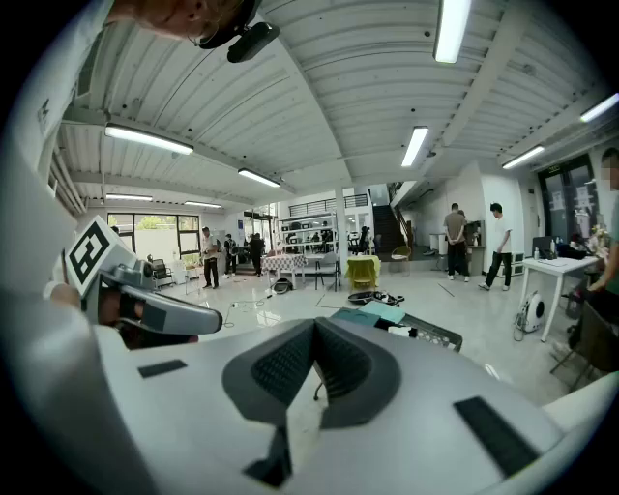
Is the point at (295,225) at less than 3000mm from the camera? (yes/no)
No.
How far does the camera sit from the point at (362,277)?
That's 282.1cm.
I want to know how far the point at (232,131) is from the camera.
Close to 176.7cm.
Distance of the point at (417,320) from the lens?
About 68.7cm from the camera.
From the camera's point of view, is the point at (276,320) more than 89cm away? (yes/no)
Yes.
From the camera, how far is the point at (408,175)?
Around 349.2cm.
